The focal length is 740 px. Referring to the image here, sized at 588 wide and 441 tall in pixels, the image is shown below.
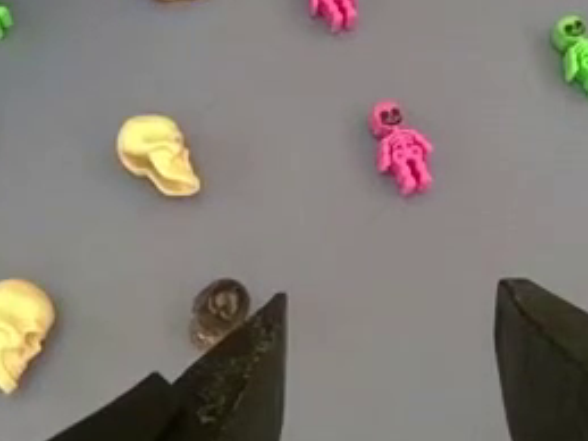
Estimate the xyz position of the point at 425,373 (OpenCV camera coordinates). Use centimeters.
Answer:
(4.4, 5.0, 24.5)

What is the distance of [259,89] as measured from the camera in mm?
281

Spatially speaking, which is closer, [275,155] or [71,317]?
[71,317]

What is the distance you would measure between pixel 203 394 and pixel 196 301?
0.171 meters

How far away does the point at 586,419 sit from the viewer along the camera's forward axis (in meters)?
0.076

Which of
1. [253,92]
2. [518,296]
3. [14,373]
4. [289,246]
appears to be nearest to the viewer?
[518,296]

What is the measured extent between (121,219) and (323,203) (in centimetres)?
7.1

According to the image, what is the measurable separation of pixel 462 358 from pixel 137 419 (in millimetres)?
197

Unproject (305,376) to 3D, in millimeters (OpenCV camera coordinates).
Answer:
(4, 51, 243)

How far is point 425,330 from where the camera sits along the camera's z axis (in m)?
0.250

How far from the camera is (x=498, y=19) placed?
0.299 meters

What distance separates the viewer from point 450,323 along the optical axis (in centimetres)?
25.2

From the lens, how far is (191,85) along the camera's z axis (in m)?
0.280

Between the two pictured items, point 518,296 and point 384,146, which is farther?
point 384,146

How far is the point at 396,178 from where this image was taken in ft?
0.869

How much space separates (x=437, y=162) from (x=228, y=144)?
0.078 metres

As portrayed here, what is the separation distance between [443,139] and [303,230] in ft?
0.215

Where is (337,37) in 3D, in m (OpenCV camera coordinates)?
(0.017, -0.073, 0.291)

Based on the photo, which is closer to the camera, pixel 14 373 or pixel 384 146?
pixel 14 373

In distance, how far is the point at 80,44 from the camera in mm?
284

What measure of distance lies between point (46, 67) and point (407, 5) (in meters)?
0.146

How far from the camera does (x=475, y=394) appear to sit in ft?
0.799

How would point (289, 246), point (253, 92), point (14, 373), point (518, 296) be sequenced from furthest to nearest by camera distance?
1. point (253, 92)
2. point (289, 246)
3. point (14, 373)
4. point (518, 296)
